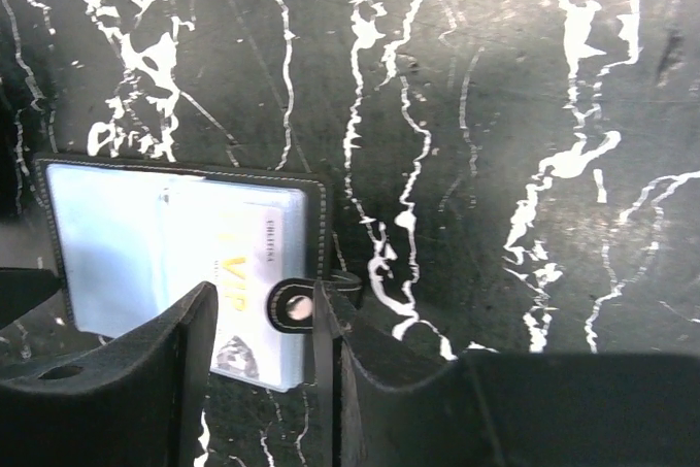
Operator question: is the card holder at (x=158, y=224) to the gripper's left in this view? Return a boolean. True
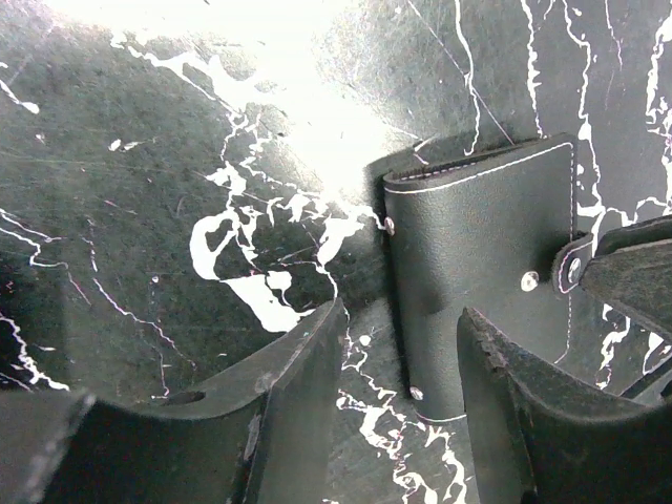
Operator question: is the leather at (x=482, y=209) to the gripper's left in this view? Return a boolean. False
